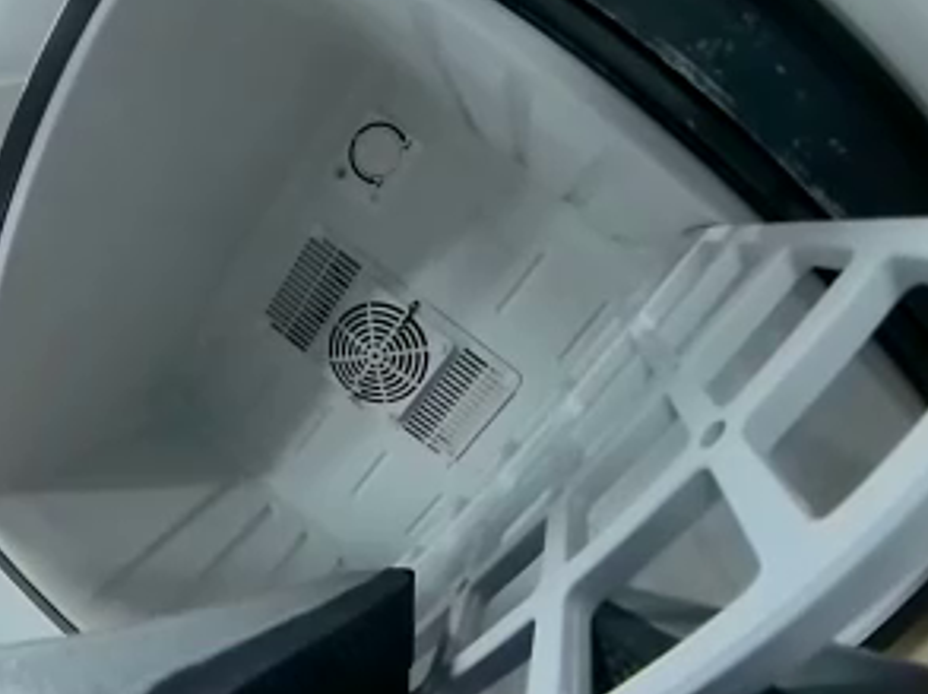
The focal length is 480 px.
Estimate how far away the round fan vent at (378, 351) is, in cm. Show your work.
Real size: about 8.3 cm
Endpoints: (365, 302), (393, 402)
Size in pixels = sqrt((393 - 365)^2 + (402 - 302)^2) = 104 px
Depth = focal length * real size / size in pixels = 480 * 8.3 / 104 = 38.3 cm
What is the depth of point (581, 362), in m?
0.36
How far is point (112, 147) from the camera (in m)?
0.18
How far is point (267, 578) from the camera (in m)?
0.33
